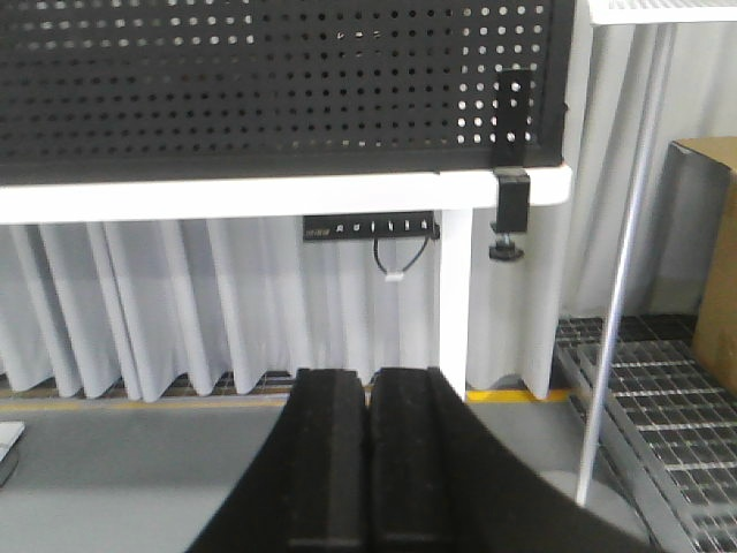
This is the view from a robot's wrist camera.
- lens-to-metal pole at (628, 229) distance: 0.9 m
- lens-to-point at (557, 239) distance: 1.3 m
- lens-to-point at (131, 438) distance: 1.4 m
